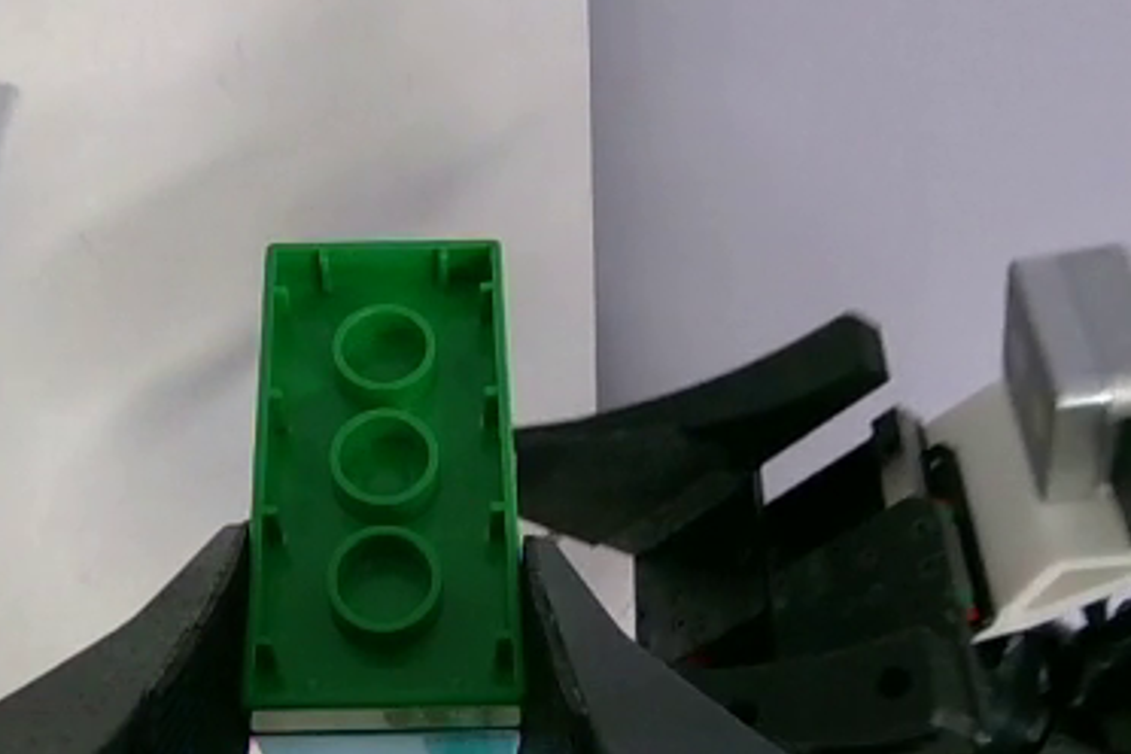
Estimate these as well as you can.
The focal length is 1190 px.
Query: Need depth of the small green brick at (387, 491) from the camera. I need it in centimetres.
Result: 14cm
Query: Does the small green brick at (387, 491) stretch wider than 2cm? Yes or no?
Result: yes
